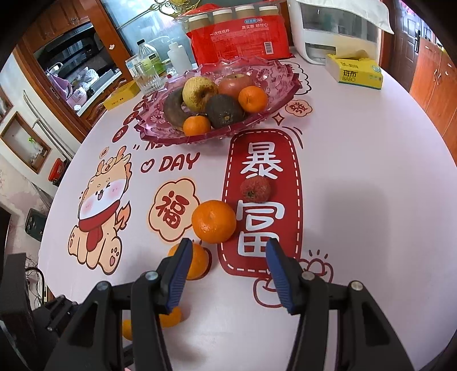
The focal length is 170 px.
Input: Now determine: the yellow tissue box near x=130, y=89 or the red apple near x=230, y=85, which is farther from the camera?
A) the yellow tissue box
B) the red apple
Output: A
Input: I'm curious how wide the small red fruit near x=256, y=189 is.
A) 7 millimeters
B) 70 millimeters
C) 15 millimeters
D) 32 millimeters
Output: D
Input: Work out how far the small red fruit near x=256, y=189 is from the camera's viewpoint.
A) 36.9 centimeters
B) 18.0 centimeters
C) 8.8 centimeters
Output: B
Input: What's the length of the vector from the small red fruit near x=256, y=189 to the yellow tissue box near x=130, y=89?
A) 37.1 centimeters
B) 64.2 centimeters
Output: B
